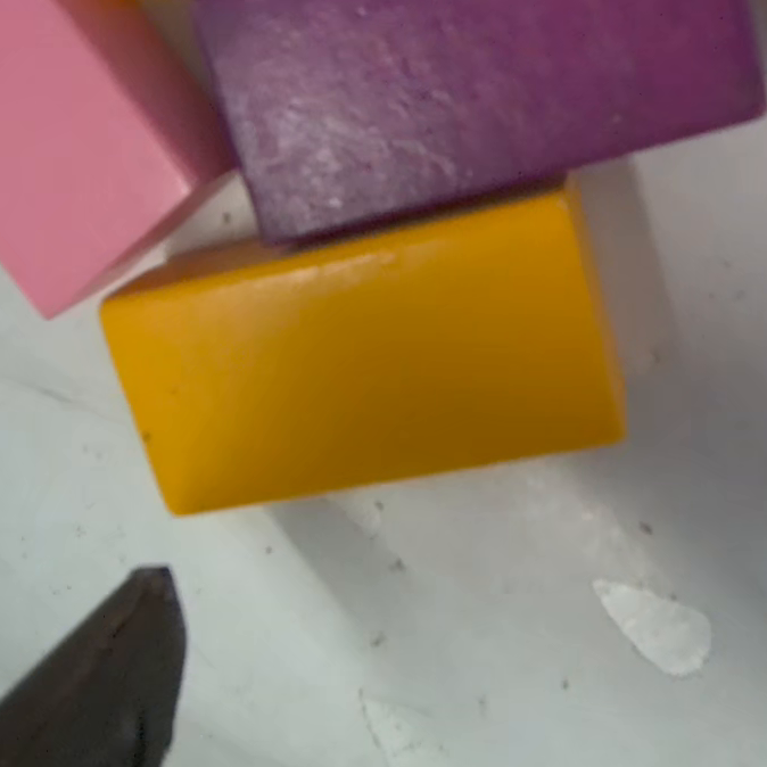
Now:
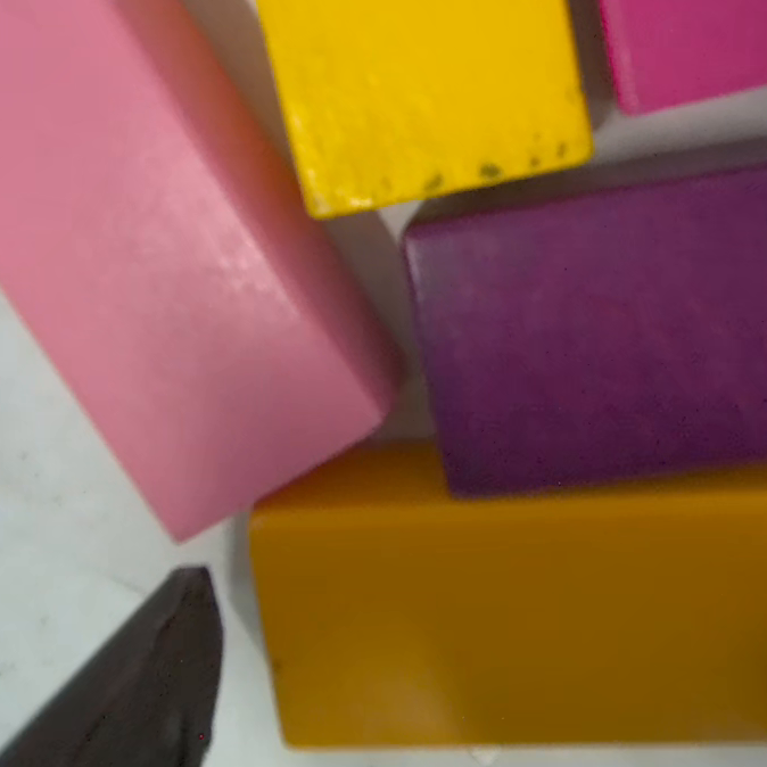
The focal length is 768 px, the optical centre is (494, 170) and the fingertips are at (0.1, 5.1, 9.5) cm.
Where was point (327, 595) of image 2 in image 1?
[179, 360]
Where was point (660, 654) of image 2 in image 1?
[479, 378]
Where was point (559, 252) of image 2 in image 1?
out of view
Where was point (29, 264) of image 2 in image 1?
out of view
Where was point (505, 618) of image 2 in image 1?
[336, 363]
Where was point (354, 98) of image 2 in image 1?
out of view
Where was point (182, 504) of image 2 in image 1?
[43, 284]
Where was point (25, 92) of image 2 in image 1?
out of view
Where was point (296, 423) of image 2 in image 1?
[130, 200]
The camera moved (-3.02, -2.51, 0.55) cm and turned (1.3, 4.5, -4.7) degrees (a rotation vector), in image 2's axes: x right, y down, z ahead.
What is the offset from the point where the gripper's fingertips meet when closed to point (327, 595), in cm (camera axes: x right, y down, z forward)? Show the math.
Match in image 1: (179, 360)
Lens distortion: small
With the camera's turn undone = (179, 360) rotated by (-1.3, -4.5, 4.7) degrees = (88, 356)
Shift in x = 88 - 327 = -239 px
Pixels from centre = 88 - 494 = -406 px
Depth = (focal length * move right - pixels from centre * move ahead) / shift = (768 * (-3.02) - (-406) * 0.55) / (-239) = (-2319.36 - (-223.3)) / (-239) = -2096.06 / (-239) = 8.8 cm
Right of the camera: about -1.9 cm
Down from the camera: about 4.5 cm
Offset = (right, down, depth) - fingertips = (-1.9, 4.5, 8.8) - (0.1, 5.1, 9.5) = (-2.0, -0.6, -0.7) cm
Would closing now pinch that exact spot? yes
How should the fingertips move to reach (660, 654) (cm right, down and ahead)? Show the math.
Match in image 1: (479, 378)
Lens distortion: small
With the camera's turn undone = (479, 378) rotated by (-1.3, -4.5, 4.7) degrees = (400, 394)
Shift in x = 400 - 660 = -260 px
Pixels from centre = 400 - 494 = -94 px
Depth = (focal length * move right - pixels from centre * move ahead) / shift = (768 * (-3.02) - (-94) * 0.55) / (-260) = (-2319.36 - (-51.7)) / (-260) = -2267.66 / (-260) = 8.7 cm
Right of the camera: about 1.9 cm
Down from the camera: about 5.1 cm
Offset = (right, down, depth) - fingertips = (1.9, 5.1, 8.7) - (0.1, 5.1, 9.5) = (1.8, 0.0, -0.8) cm
Would closing now pinch that exact spot? yes
